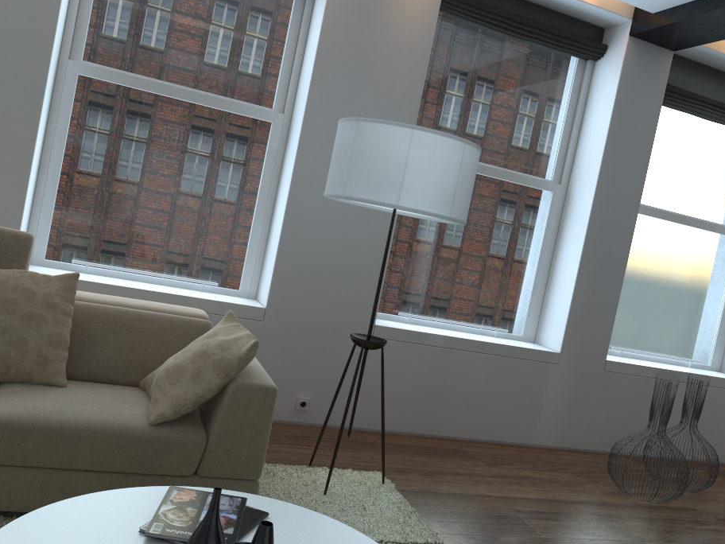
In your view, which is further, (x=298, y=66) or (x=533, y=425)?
(x=533, y=425)

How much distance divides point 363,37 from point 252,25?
0.70 metres

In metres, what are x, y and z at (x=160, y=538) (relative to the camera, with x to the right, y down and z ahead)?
(-0.49, 0.64, 1.72)

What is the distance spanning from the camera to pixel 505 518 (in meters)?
3.43

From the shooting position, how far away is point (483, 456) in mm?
4405

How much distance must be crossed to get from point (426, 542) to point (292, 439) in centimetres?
127

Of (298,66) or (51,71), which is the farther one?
(298,66)

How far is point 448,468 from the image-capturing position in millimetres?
4048

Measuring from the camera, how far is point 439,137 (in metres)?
3.04

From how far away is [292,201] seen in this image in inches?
163

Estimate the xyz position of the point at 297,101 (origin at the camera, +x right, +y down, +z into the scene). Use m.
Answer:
(-0.40, -1.04, 4.31)

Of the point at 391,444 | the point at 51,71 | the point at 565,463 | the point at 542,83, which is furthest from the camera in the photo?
the point at 542,83

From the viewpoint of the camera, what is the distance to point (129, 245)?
13.8ft

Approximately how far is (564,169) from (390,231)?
2.24 meters

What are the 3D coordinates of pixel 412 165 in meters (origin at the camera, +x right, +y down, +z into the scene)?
(0.22, -0.46, 3.03)

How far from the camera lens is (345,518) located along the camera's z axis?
302 cm

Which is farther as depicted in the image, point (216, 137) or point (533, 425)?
point (533, 425)

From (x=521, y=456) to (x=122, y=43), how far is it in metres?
3.52

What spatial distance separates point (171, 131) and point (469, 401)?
8.35 feet

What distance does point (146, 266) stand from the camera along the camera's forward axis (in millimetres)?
4247

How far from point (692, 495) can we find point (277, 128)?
11.5 feet

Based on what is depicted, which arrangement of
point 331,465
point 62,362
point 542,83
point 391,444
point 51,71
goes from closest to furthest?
point 62,362, point 331,465, point 51,71, point 391,444, point 542,83

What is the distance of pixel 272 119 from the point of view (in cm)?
436
